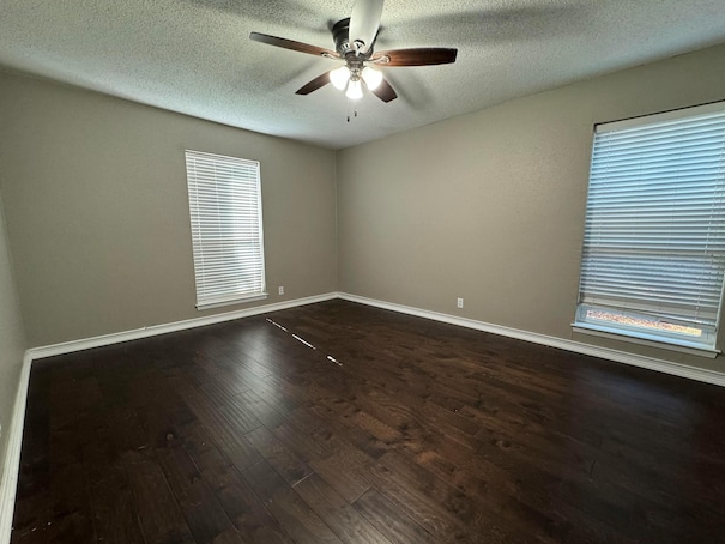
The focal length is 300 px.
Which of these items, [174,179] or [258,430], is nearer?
[258,430]

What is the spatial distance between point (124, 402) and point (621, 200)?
170 inches

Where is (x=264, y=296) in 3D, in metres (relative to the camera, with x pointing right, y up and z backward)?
(-1.45, -0.36, -4.41)

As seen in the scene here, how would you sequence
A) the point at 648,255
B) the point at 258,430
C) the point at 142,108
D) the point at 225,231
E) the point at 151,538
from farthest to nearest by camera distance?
the point at 225,231, the point at 142,108, the point at 648,255, the point at 258,430, the point at 151,538

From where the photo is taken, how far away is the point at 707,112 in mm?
2179

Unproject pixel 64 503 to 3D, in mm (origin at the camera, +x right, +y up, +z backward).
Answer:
(-1321, -1028, -1336)

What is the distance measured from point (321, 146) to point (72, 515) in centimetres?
473

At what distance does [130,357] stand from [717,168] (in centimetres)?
518

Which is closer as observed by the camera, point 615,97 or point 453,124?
point 615,97

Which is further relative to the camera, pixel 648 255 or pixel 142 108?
pixel 142 108

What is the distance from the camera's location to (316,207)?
4903 mm

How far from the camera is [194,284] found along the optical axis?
12.2 ft

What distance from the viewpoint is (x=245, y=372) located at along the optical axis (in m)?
2.56

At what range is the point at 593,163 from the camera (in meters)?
2.69

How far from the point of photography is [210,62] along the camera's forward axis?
7.77 ft

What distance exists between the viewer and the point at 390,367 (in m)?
2.62

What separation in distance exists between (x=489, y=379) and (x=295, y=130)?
3722 millimetres

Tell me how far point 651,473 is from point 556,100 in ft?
9.96

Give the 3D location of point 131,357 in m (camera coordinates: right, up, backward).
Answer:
(-2.18, -0.81, -2.84)

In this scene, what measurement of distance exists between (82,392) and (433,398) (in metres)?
2.60

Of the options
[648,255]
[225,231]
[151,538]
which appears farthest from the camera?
[225,231]

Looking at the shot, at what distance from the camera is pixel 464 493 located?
1.36m

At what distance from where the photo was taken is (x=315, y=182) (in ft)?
15.9
